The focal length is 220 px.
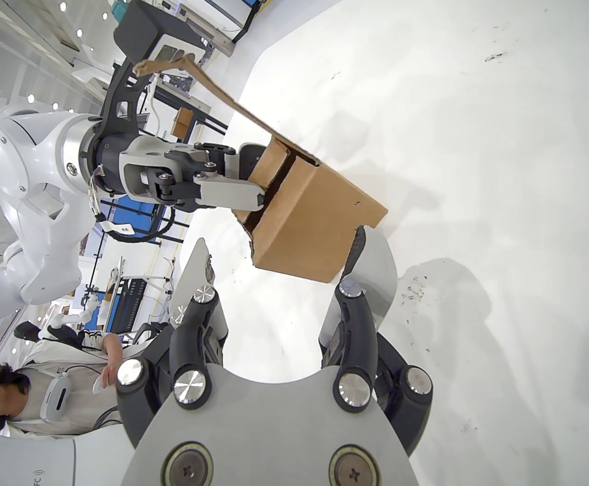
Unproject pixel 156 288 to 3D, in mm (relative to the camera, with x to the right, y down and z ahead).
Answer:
(-1844, 726, 3315)

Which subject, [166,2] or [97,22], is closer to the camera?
[166,2]

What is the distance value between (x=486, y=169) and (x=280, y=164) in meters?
0.130

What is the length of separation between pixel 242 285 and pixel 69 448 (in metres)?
0.322

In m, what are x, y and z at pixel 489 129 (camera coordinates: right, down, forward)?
(0.130, -0.069, 0.124)

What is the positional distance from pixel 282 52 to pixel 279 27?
9.282ft

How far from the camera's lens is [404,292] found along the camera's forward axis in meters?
0.145

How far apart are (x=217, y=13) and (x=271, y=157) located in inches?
187.32

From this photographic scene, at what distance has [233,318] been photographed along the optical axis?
1.060 ft

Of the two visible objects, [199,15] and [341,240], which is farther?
[199,15]

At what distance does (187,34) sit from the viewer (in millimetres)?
162

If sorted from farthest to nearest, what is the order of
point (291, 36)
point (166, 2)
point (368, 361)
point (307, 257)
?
point (166, 2), point (291, 36), point (307, 257), point (368, 361)

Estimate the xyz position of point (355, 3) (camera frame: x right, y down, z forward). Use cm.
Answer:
(10.0, -31.2, 26.4)

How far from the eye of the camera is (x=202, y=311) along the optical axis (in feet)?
0.280

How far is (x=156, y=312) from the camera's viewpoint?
321.3 cm

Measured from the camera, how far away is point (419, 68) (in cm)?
17.2

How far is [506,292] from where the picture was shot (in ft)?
0.340

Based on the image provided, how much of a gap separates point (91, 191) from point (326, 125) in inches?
9.65

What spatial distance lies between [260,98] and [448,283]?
1.595 ft

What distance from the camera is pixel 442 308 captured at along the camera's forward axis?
125 millimetres

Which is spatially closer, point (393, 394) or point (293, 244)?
point (393, 394)

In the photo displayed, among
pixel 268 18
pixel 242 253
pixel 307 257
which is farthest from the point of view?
pixel 268 18

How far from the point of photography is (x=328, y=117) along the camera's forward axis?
0.848 feet
